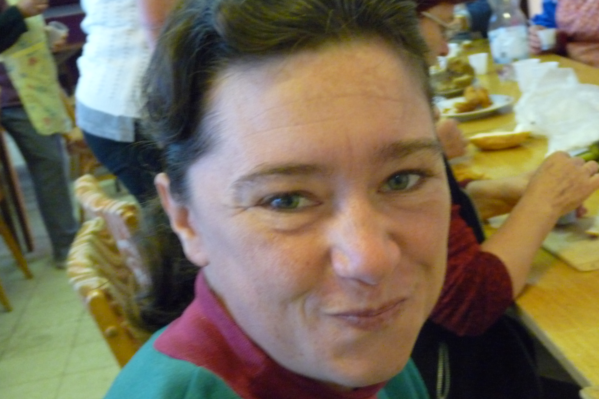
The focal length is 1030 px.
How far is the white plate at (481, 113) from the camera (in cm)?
262.0
